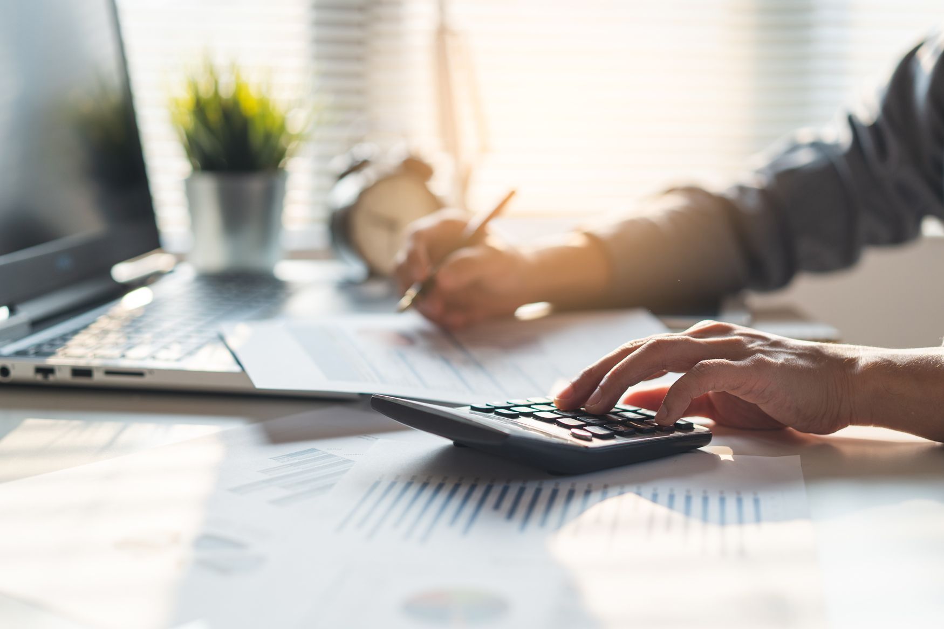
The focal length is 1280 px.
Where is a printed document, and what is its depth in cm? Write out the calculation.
Location: (431, 352)
Opposite edges: (239, 359), (665, 329)
Apparent size = √((665 - 239)² + (359 - 329)²) = 427 px
Real size ≈ 26.7 cm
Depth = focal length × real size / apparent size = 1280 × 26.7 / 427 = 80.0 cm
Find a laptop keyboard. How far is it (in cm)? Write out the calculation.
Location: (167, 319)
Opposite edges: (12, 353), (286, 288)
Apparent size = √((286 - 12)² + (353 - 288)²) = 282 px
Real size ≈ 19.5 cm
Depth = focal length × real size / apparent size = 1280 × 19.5 / 282 = 88.5 cm
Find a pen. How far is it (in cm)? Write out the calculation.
Location: (464, 241)
Opposite edges: (396, 310), (513, 191)
Apparent size = √((513 - 396)² + (310 - 191)²) = 167 px
Real size ≈ 12.1 cm
Depth = focal length × real size / apparent size = 1280 × 12.1 / 167 = 92.7 cm
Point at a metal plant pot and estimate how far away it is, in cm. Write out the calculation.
Location: (236, 221)
Opposite edges: (226, 271), (245, 173)
Apparent size = √((245 - 226)² + (271 - 173)²) = 100 px
Real size ≈ 9.0 cm
Depth = focal length × real size / apparent size = 1280 × 9.0 / 100 = 115.2 cm
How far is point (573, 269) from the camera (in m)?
0.994
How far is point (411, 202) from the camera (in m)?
1.175
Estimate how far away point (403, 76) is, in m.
1.547
